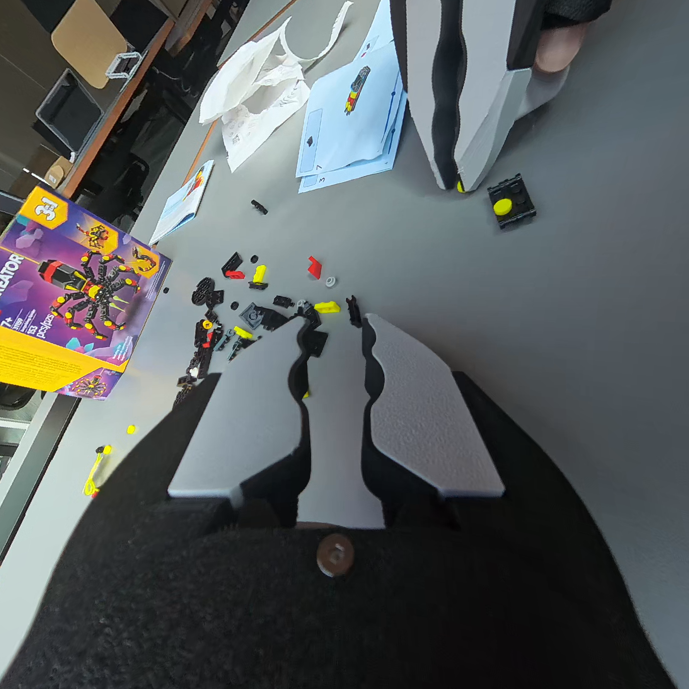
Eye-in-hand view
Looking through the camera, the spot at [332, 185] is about 26.6 centimeters away.
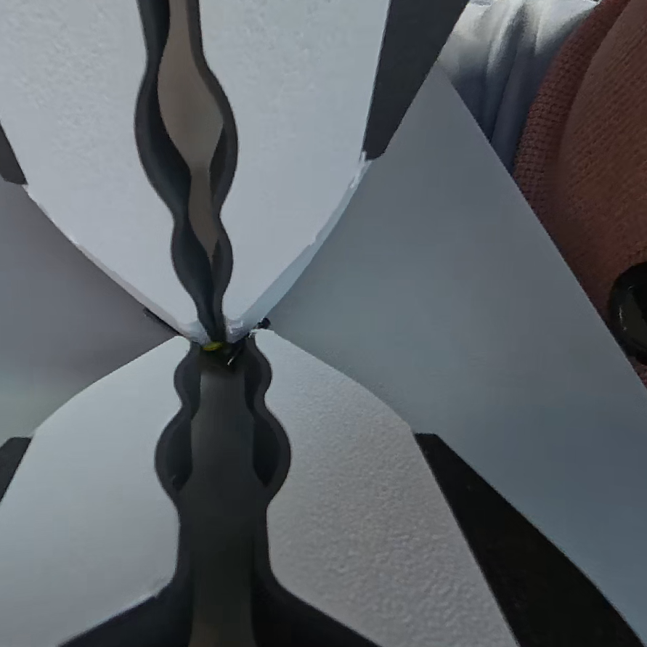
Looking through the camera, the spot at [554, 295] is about 16.7 centimeters away.
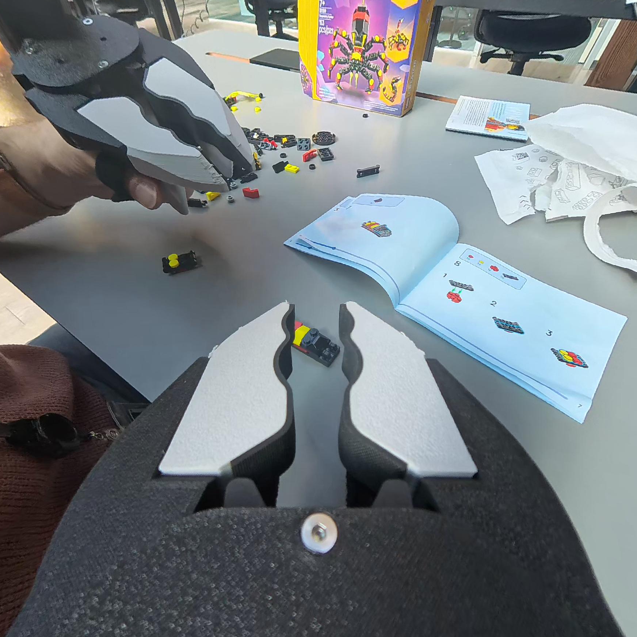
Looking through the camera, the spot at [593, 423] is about 17.7 centimeters away.
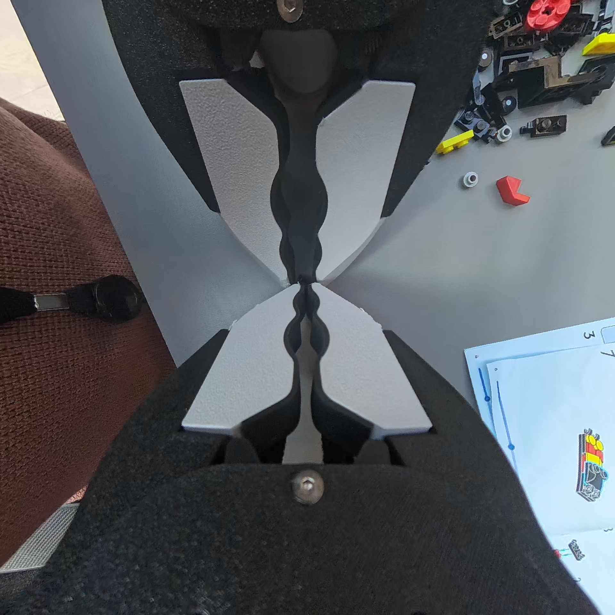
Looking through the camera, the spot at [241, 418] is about 6.5 centimeters away.
